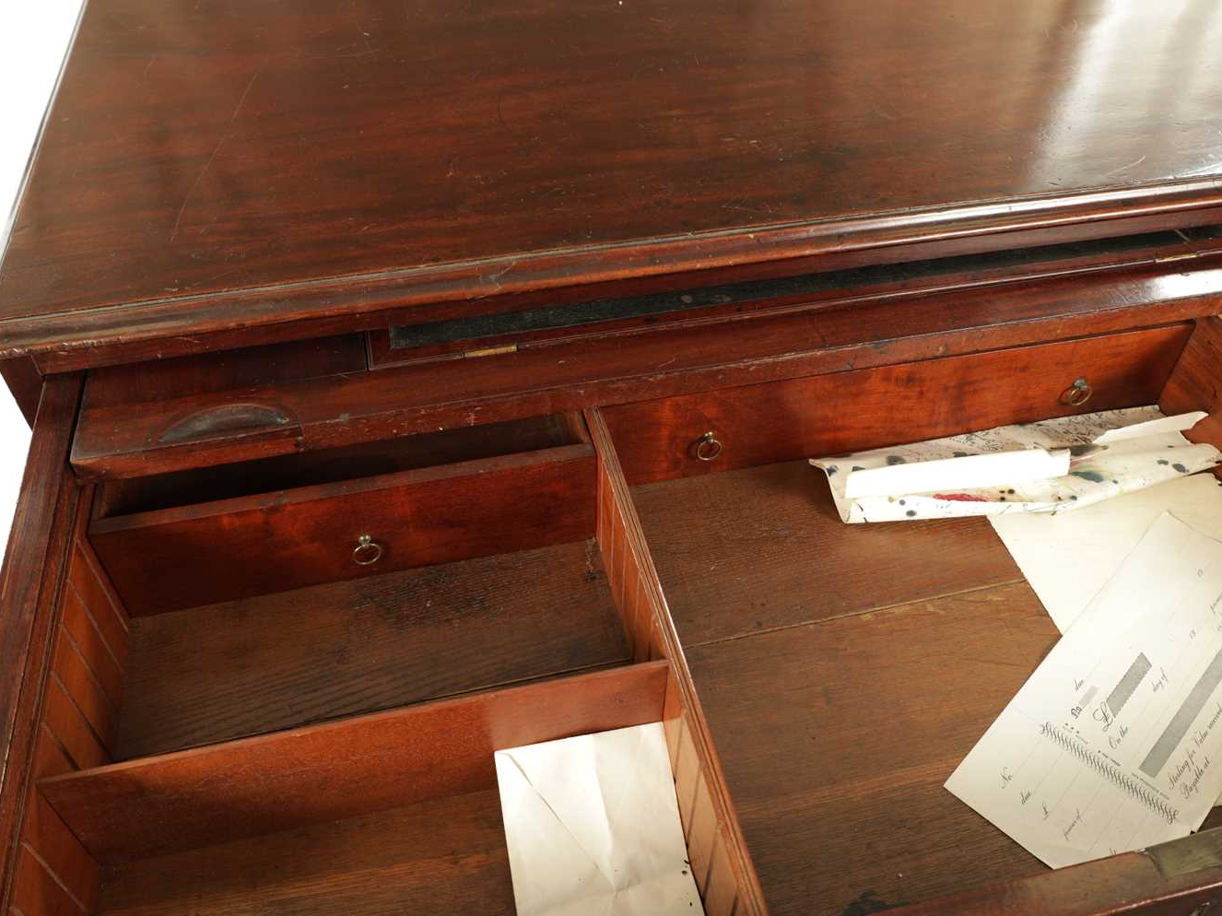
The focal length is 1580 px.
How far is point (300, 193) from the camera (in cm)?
91.1
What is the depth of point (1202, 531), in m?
0.969
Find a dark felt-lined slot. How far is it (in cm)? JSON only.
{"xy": [804, 287], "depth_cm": 94.9}
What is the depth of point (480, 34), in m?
1.075
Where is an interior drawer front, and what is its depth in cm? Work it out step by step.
Position in the image: (890, 403)
Edges: (621, 444), (1177, 357)
Span in the image = sqrt((1177 - 621)^2 + (444 - 357)^2) = 563 px
Real span: about 34.9 cm
Distance = focal length * real span / span in the image = 1580 * 34.9 / 563 = 97.9 cm
